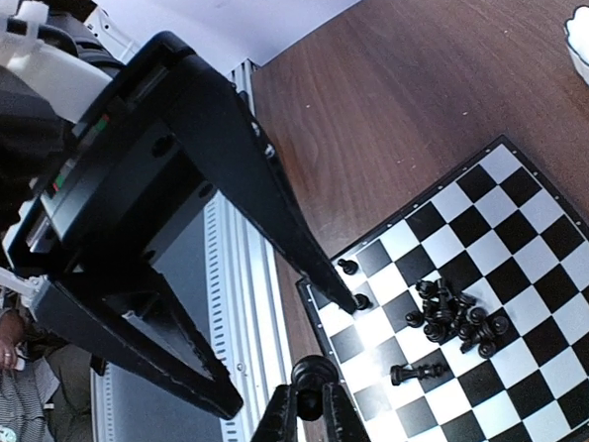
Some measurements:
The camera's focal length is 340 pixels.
Now find how far the surface at column 437, row 404 is from the surface at column 104, row 218. In centimeters, please.
Answer: The distance is about 27.9 centimeters.
Who's farther from the camera here, the surface at column 432, row 174 or the surface at column 197, row 409?
Answer: The surface at column 197, row 409 is further.
Distance of the surface at column 266, row 177 from the lens in centimeters?
Answer: It's roughly 8.7 centimeters from the lens.
